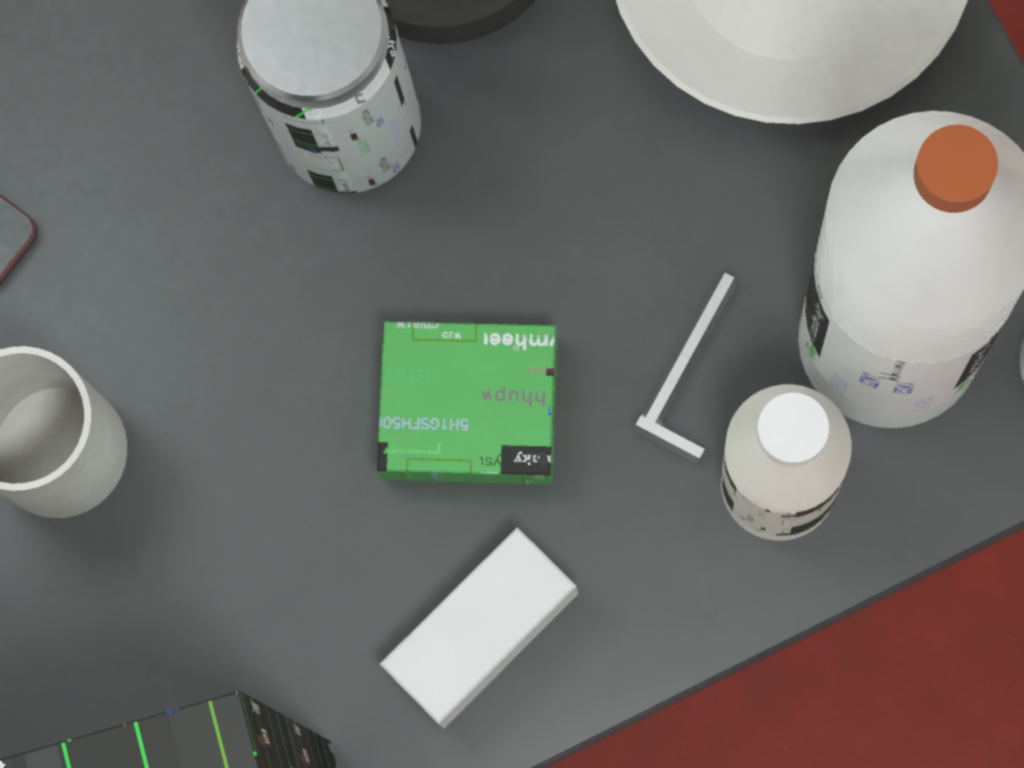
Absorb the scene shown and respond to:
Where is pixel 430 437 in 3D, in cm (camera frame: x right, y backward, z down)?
(-3.9, -129.9, 2.5)

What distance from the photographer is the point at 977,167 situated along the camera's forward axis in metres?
1.020

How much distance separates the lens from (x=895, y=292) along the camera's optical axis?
108.1 cm

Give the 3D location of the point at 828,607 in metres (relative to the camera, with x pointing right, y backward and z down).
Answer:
(0.150, -1.302, 0.106)

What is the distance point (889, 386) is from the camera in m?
1.220

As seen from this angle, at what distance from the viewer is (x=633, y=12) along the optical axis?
1341mm

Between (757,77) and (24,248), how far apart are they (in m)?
0.370

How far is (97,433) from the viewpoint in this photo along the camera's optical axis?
1.266 meters

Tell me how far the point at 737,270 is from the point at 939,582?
923mm

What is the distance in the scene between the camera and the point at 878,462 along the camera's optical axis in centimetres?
131.4

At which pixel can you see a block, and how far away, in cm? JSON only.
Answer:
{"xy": [480, 627], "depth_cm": 127.4}

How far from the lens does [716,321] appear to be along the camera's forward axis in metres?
1.327

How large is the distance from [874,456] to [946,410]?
0.136ft

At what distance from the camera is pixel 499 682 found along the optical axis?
130.3 centimetres

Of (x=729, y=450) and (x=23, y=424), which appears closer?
(x=729, y=450)

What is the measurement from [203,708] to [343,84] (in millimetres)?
315

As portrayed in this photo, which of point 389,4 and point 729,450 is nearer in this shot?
point 729,450
